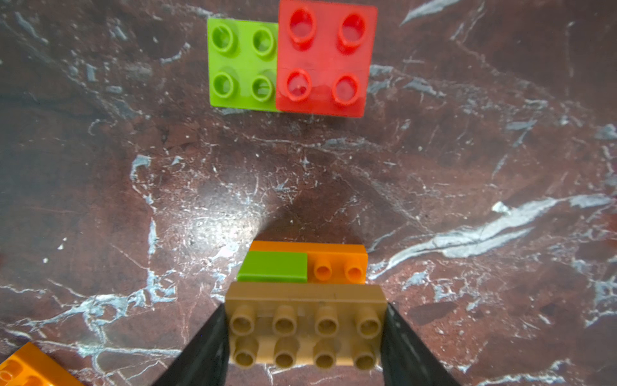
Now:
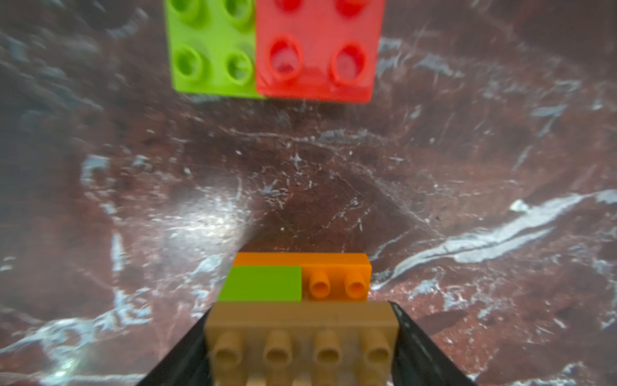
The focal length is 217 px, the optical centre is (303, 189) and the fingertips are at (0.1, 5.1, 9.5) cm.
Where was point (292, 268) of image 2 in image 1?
[299, 254]
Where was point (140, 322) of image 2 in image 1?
[166, 300]
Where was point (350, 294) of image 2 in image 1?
[349, 278]
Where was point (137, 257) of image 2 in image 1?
[168, 242]
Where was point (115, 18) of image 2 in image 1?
[167, 50]
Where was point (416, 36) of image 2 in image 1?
[405, 63]
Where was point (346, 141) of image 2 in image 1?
[346, 147]
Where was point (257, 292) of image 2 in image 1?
[269, 272]
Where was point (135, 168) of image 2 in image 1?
[173, 166]
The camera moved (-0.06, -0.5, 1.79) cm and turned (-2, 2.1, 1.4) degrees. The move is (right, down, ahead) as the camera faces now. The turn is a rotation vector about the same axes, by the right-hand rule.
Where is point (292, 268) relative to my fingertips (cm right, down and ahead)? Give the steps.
Match in image 1: (299, 254)
Lens distortion: small
With the camera's turn undone = (299, 254) rotated by (2, -2.1, -1.4) degrees = (293, 246)
Shift in y = 246 - 268 = -22 px
Pixels from centre = 246 - 189 = 57 px
Depth = (focal length * move down - pixels from centre * move ahead) / shift = (217 * (-0.5) - 57 * 1.79) / (-22) = (-108.5 - 102.03) / (-22) = -210.53 / (-22) = 9.6 cm
Right of the camera ≈ -0.5 cm
Down from the camera ≈ 3.2 cm
Offset = (right, down, depth) - fingertips = (-0.5, 3.2, 9.6) - (0.1, 5.1, 9.5) = (-0.6, -1.9, 0.1) cm
Between the fingers? maybe
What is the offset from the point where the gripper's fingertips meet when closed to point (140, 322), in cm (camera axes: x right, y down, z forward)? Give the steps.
Match in image 1: (166, 300)
Lens distortion: small
With the camera's turn undone = (166, 300) rotated by (2, -2.1, -1.4) degrees = (160, 297)
Shift in y = 297 - 322 = -25 px
Pixels from centre = 297 - 189 = 108 px
Depth = (focal length * move down - pixels from centre * move ahead) / shift = (217 * (-0.5) - 108 * 1.79) / (-25) = (-108.5 - 193.32) / (-25) = -301.82 / (-25) = 12.1 cm
Right of the camera ≈ -9.1 cm
Down from the camera ≈ 7.0 cm
Offset = (right, down, depth) - fingertips = (-9.1, 7.0, 12.1) - (0.1, 5.1, 9.5) = (-9.2, 1.9, 2.6) cm
Between the fingers? no
